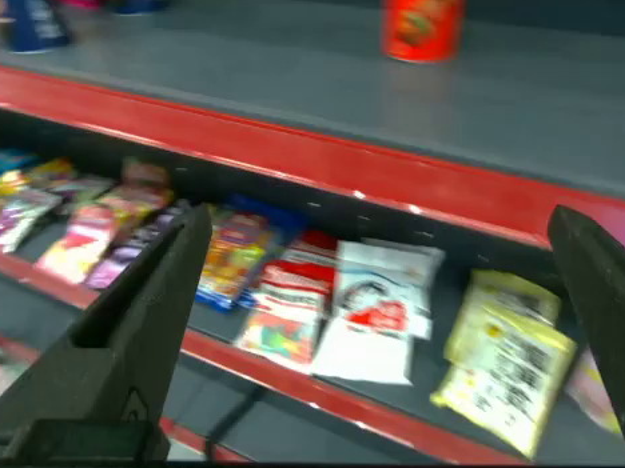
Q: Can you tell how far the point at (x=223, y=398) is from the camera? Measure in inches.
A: About 41.4 in.
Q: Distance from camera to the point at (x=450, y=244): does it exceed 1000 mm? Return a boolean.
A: False
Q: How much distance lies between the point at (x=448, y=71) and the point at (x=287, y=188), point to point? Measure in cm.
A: I get 47.6 cm.
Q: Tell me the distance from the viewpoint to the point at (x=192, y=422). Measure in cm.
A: Estimated at 102.2 cm.
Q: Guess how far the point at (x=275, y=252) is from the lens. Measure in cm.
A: Its depth is about 78.6 cm.
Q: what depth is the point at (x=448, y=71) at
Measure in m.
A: About 0.398 m.
